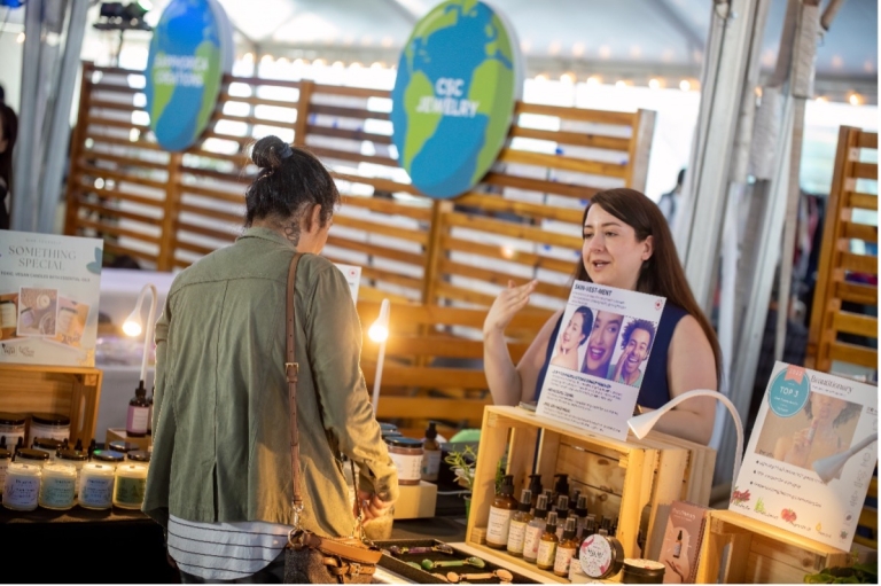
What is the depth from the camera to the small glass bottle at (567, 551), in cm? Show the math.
Edge pixels: (575, 519), (556, 575)
Real span parallel to the image plane ≈ 14.1 cm
Span in pixels = √((575 - 556)² + (575 - 519)²) = 59 px
Focal length ≈ 1120 px
Distance from the camera = focal length × real span / span in pixels = 1120 × 14.1 / 59 = 267.7 cm
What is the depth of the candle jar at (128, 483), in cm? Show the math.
Edge pixels: (133, 461), (127, 509)
Real span parallel to the image plane ≈ 13.1 cm
Span in pixels = √((133 - 127)² + (509 - 461)²) = 48 px
Distance from the camera = focal length × real span / span in pixels = 1120 × 13.1 / 48 = 305.7 cm
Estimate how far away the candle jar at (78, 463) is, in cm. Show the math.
Edge pixels: (87, 454), (76, 493)
Real span parallel to the image plane ≈ 11.0 cm
Span in pixels = √((87 - 76)² + (493 - 454)²) = 41 px
Distance from the camera = focal length × real span / span in pixels = 1120 × 11.0 / 41 = 300.5 cm
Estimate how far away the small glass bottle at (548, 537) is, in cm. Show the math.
Edge pixels: (554, 511), (542, 569)
Real span parallel to the image plane ≈ 14.4 cm
Span in pixels = √((554 - 542)² + (569 - 511)²) = 59 px
Distance from the camera = focal length × real span / span in pixels = 1120 × 14.4 / 59 = 273.4 cm
